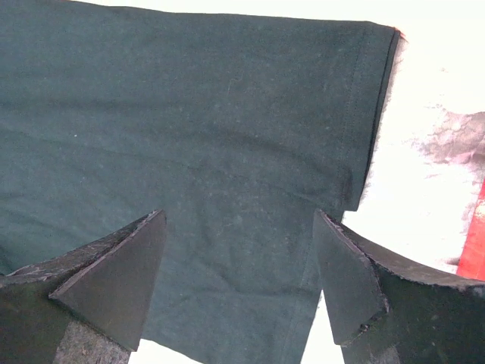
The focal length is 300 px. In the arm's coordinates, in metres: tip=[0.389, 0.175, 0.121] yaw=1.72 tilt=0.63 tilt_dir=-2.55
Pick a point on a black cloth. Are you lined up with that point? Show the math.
Black cloth: at (233, 123)
Where the gripper would land if it went straight down: (282, 165)
Error right in the image: about -0.041 m
Error up in the image: about 0.034 m
Image right, in the arm's axes = (cos(yaw), sin(yaw)) = (cos(1.72), sin(1.72)) = (-0.149, 0.989)
Image up, in the arm's axes = (-sin(yaw), cos(yaw)) = (-0.989, -0.149)
Move = error right * image right + error up * image up = -0.041 * (-0.149, 0.989) + 0.034 * (-0.989, -0.149) = (-0.028, -0.046) m
New position = tip + move = (0.389, 0.175) + (-0.028, -0.046) = (0.361, 0.129) m
Length of the move = sqrt((-0.028)^2 + (-0.046)^2) = 0.054 m
Lined up (within 0.02 m)? 0.054 >= 0.02, so no
